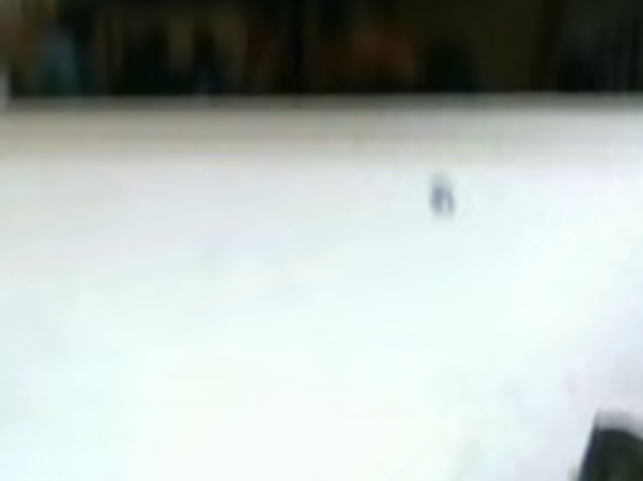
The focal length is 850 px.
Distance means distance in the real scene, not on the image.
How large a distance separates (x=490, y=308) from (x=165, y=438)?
271 millimetres

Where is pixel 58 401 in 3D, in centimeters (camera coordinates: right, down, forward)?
(-21.8, 13.4, 69.1)

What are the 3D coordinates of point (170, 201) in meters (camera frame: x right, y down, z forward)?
(-0.117, -0.030, 0.645)

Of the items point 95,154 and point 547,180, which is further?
point 95,154

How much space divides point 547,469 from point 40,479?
0.398m

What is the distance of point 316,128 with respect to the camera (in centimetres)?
63.1

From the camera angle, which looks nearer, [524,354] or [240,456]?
[524,354]

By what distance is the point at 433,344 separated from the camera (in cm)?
63.9

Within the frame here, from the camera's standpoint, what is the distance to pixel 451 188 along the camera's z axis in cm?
61.6

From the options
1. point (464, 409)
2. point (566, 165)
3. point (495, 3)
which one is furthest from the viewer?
point (495, 3)

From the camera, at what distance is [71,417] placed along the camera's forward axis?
0.692m

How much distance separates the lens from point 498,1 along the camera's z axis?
69.9 centimetres

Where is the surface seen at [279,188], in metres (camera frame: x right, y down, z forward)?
(-0.032, -0.039, 0.632)

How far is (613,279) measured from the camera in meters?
0.614

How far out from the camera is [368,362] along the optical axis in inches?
25.50

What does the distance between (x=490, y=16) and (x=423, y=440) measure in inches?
13.27

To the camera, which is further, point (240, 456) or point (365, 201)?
point (240, 456)

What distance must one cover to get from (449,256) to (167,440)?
0.265 metres

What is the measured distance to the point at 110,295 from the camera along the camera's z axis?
0.666 metres

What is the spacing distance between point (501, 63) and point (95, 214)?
1.151ft

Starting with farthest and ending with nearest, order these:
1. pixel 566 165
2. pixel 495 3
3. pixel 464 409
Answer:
pixel 495 3
pixel 464 409
pixel 566 165

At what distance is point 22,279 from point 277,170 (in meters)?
0.233

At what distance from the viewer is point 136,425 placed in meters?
0.684
